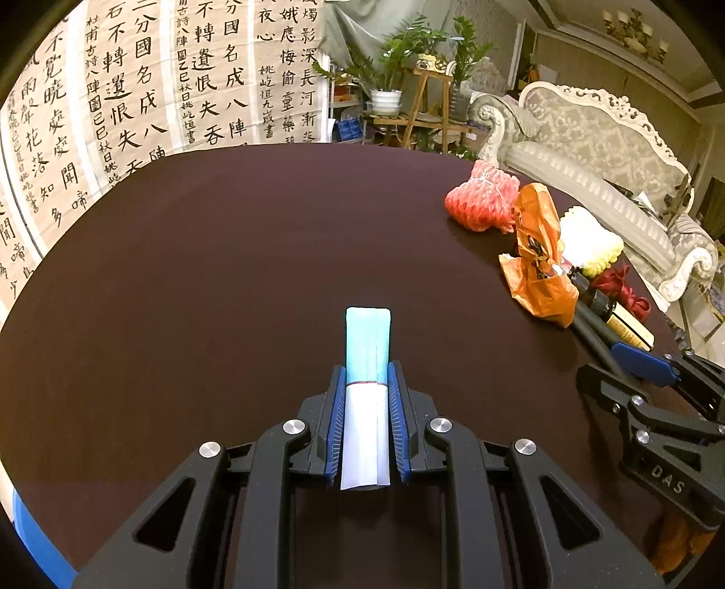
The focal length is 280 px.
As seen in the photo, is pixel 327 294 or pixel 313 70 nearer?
pixel 327 294

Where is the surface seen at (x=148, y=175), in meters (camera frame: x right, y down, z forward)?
(-0.340, -0.203, 0.297)

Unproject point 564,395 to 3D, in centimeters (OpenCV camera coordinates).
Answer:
(11.5, 5.2, 12.5)

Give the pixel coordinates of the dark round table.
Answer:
[204,254]

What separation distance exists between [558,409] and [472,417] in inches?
2.22

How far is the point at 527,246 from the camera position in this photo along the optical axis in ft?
0.518

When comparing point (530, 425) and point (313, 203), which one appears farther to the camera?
point (313, 203)

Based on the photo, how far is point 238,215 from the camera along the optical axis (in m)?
0.214

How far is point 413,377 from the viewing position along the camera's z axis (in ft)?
0.429

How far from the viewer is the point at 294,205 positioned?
0.228 meters

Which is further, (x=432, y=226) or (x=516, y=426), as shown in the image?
(x=432, y=226)

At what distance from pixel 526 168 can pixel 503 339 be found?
166.2 centimetres

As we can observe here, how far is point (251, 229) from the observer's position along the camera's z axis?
0.201 m

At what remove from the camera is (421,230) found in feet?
0.703

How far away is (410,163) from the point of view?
317 millimetres

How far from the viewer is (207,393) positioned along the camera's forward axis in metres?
0.114

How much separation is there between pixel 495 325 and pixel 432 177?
0.692 ft

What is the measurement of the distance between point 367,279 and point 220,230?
0.430ft
